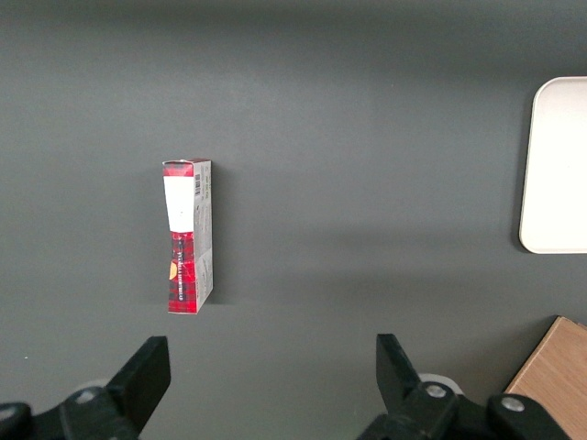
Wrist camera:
camera-to-spot at (30, 338) distance ... 22 in.
the spot at (445, 193) depth (from camera) ... 21 in.
the spot at (362, 316) depth (from camera) ... 23 in.
the spot at (151, 185) depth estimate ... 21 in.
the spot at (331, 39) depth estimate ... 19 in.
